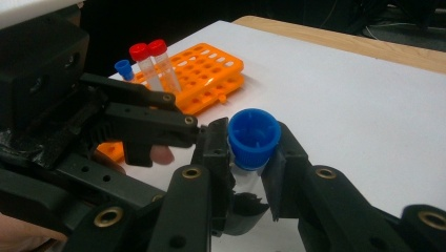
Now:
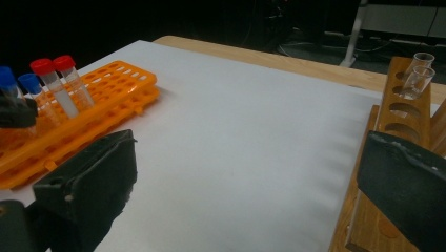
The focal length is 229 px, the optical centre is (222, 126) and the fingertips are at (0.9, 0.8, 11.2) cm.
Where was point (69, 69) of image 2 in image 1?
[163, 53]
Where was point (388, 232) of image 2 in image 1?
out of view
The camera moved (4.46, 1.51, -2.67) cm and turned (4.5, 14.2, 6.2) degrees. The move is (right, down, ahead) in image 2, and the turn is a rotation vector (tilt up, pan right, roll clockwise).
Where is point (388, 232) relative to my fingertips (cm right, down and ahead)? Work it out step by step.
In image 1: out of view, so can't triangulate
Depth: about 12.4 cm
Right of the camera = (x - centre x) * depth / focal length = (388 - 222) * 12.4 / 229 = 9.0 cm
Down from the camera = (y - centre y) * depth / focal length = (232 - 126) * 12.4 / 229 = 5.7 cm
From the fingertips = (right, down, depth) - fingertips = (9.0, 5.7, 12.4) - (0.9, 0.8, 11.2) = (8.1, 4.9, 1.2) cm
If I closed now, would that point be between the fingertips? no
